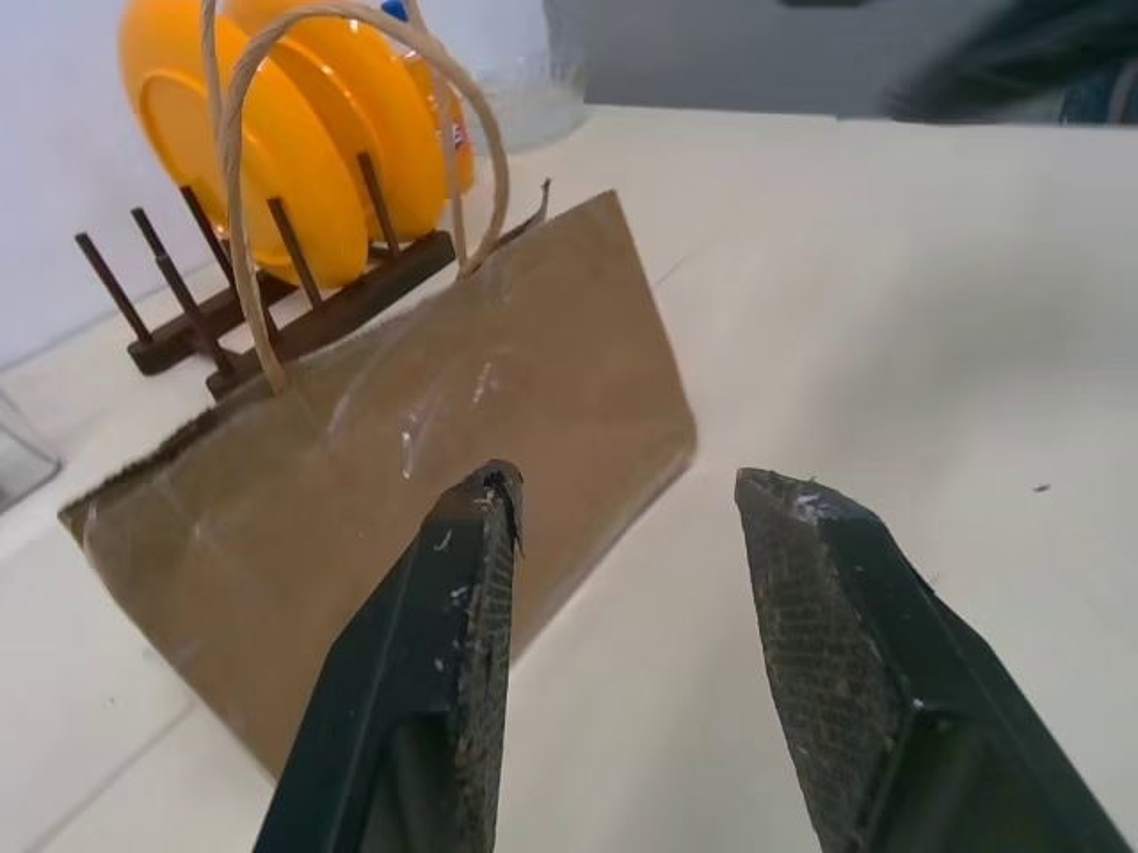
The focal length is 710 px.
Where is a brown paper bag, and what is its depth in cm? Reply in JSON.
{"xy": [242, 541], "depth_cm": 18.4}
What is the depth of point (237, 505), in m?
0.18
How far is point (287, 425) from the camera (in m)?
0.19
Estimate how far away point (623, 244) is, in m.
0.26
